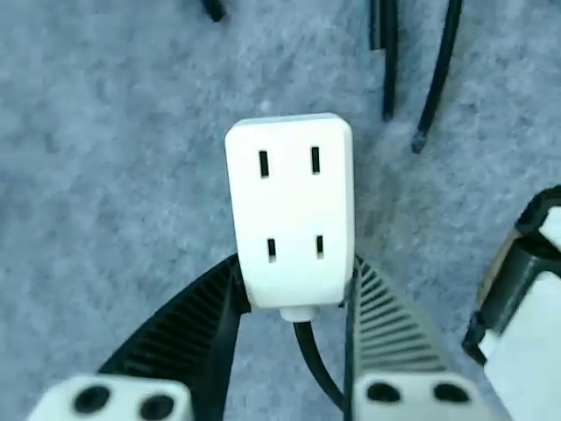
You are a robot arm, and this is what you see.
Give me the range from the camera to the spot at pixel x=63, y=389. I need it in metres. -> 0.074 metres
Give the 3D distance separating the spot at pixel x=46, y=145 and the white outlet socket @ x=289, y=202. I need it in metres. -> 0.075 metres
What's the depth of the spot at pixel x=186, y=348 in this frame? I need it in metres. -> 0.090 metres
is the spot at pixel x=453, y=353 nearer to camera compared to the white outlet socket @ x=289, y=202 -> no
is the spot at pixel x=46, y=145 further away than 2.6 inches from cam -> yes
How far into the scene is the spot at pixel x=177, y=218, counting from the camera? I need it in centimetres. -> 13.0 centimetres
